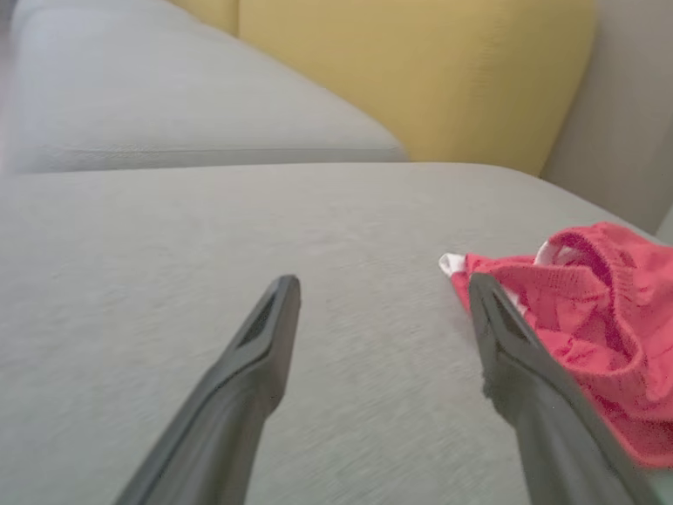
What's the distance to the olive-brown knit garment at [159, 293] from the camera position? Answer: I can't find the olive-brown knit garment in this picture.
